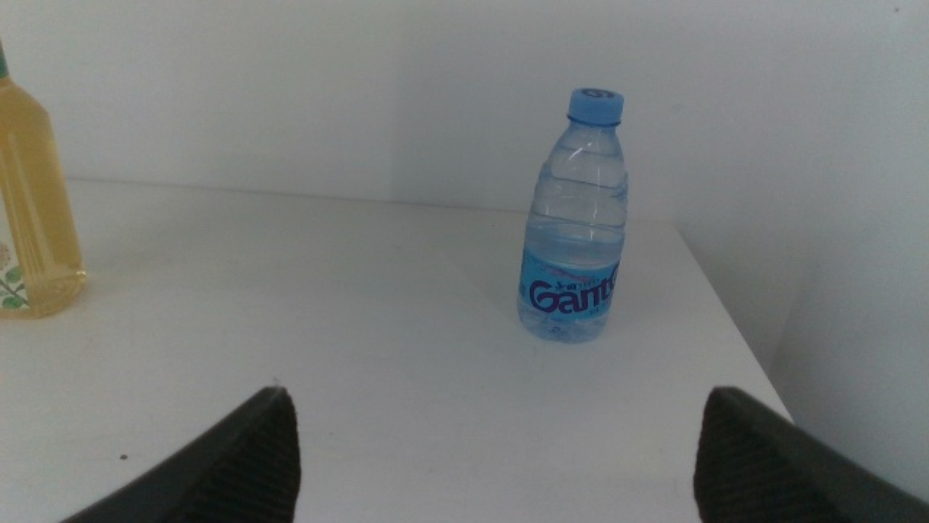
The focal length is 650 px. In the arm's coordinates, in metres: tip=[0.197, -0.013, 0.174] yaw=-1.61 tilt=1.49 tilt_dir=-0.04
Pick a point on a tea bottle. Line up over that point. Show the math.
Tea bottle: at (29, 204)
Going straight down, the gripper lands: below the picture
Error right in the picture ≈ -0.263 m
Error up in the picture ≈ 0.274 m
Picture right, in the arm's axes = (cos(yaw), sin(yaw)) = (cos(-1.61), sin(-1.61)) = (-0.039, -0.999)
Picture up, in the arm's axes = (-sin(yaw), cos(yaw)) = (0.999, -0.039)
Move = error right · picture right + error up · picture up = -0.263 · (-0.039, -0.999) + 0.274 · (0.999, -0.039) = (0.284, 0.252) m
Goal = tip + move = (0.197, -0.013) + (0.284, 0.252) = (0.481, 0.239) m
Length of the move = √(0.284² + 0.252²) = 0.380 m
Lined up before the move (within 0.02 m)? 0.380 ≥ 0.02, so no
